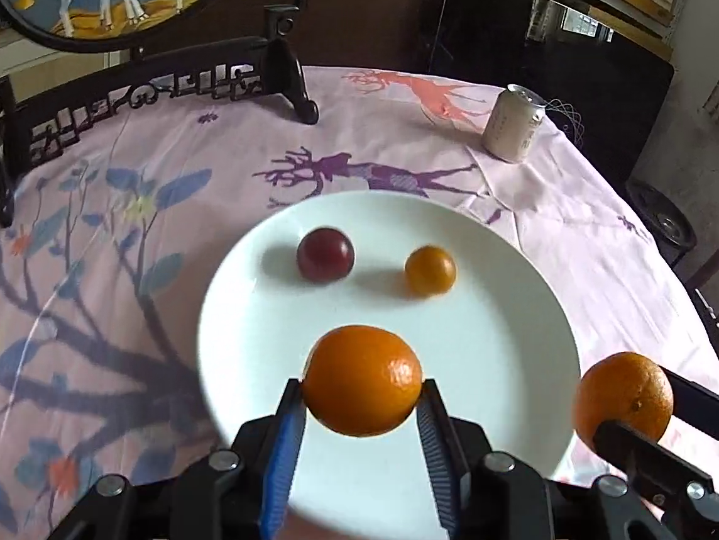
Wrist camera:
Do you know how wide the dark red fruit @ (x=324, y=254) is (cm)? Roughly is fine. 4 centimetres
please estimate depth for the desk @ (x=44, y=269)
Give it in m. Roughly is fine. 0.25 metres
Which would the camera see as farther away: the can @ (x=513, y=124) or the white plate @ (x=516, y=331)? the can
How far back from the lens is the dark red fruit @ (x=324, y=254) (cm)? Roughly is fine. 26 centimetres
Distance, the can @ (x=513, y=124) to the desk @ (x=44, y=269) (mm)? 516 millimetres
